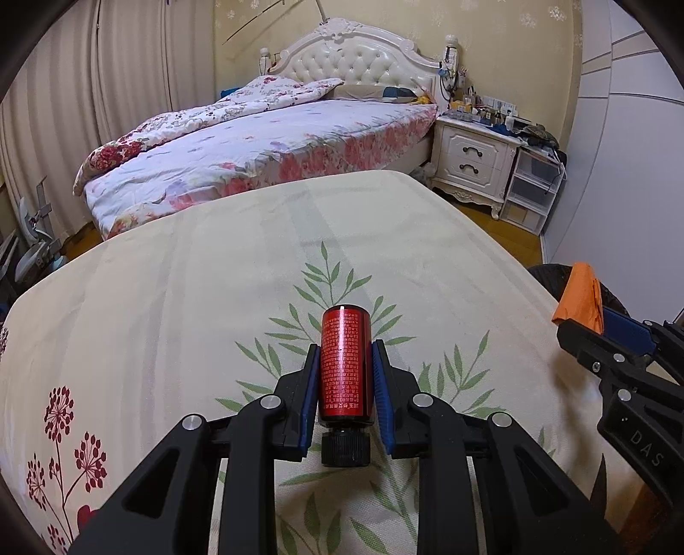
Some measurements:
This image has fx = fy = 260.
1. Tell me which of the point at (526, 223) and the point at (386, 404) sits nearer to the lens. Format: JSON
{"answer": "point at (386, 404)"}
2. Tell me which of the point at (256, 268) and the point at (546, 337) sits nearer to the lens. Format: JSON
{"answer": "point at (546, 337)"}
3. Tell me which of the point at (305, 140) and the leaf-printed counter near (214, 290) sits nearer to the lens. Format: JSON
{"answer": "leaf-printed counter near (214, 290)"}
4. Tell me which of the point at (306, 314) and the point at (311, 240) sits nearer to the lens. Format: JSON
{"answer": "point at (306, 314)"}
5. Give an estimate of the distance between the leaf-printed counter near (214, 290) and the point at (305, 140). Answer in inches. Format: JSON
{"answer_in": 21.9}
